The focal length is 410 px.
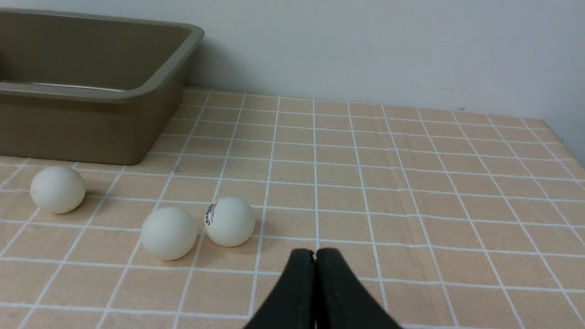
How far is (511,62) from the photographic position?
0.548 metres

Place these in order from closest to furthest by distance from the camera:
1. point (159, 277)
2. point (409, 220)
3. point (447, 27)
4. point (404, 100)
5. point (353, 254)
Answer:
point (159, 277), point (353, 254), point (409, 220), point (447, 27), point (404, 100)

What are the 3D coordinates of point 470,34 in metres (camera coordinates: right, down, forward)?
(0.214, -0.175, 0.529)

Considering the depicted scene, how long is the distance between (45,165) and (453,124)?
480mm

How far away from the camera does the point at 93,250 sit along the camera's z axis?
0.325m

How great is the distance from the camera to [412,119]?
0.557 m

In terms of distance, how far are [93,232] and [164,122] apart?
0.174 m

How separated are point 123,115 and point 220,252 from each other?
152 mm

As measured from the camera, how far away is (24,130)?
15.15 inches

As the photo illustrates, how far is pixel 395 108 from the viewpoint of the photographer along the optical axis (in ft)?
1.914

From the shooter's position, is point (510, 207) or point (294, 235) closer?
point (294, 235)

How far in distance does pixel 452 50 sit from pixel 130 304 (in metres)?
0.476

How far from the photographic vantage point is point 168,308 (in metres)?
0.286

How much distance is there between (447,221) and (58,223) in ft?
1.116

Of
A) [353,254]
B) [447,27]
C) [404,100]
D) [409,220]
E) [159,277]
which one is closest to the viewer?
[159,277]

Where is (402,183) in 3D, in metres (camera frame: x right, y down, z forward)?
(0.105, 0.011, 0.432)

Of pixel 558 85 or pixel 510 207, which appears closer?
pixel 510 207

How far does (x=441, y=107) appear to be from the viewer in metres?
0.590

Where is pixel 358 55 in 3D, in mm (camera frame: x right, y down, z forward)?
(77, -155, 553)

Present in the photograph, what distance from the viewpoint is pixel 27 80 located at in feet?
1.807

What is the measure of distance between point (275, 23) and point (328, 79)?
0.104 metres

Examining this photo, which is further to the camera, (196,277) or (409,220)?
(409,220)

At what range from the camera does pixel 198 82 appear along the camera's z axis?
591 mm
